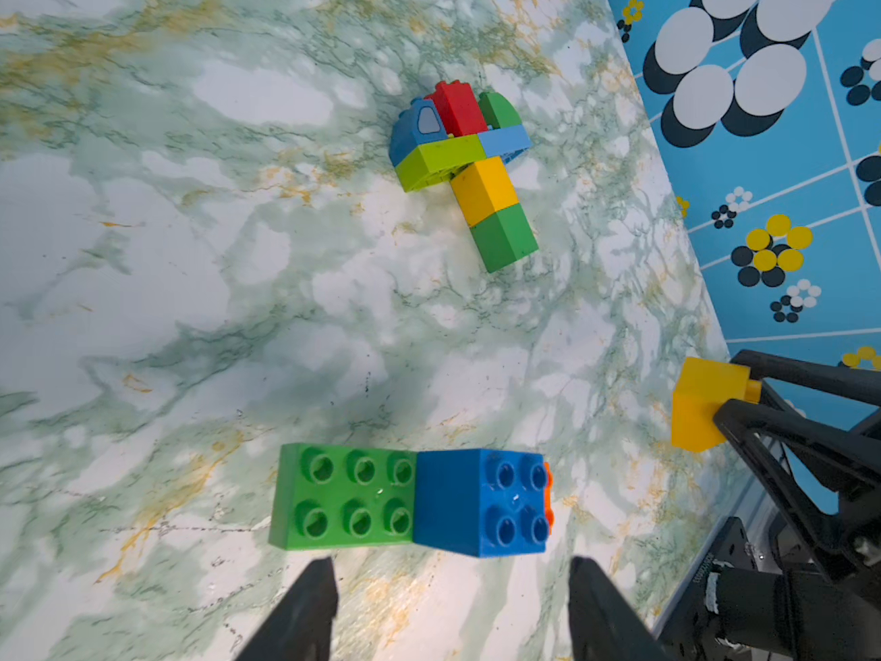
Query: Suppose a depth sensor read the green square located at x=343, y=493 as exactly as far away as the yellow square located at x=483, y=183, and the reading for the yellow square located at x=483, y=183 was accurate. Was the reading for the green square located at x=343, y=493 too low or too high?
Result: Too high.
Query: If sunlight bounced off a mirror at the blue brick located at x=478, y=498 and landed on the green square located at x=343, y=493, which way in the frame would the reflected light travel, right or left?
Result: Left.
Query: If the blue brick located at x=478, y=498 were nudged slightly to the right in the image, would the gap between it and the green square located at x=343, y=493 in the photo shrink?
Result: No.
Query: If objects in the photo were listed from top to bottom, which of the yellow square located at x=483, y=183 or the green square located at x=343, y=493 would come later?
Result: The green square.
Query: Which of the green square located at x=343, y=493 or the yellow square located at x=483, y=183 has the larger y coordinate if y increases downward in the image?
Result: The green square.
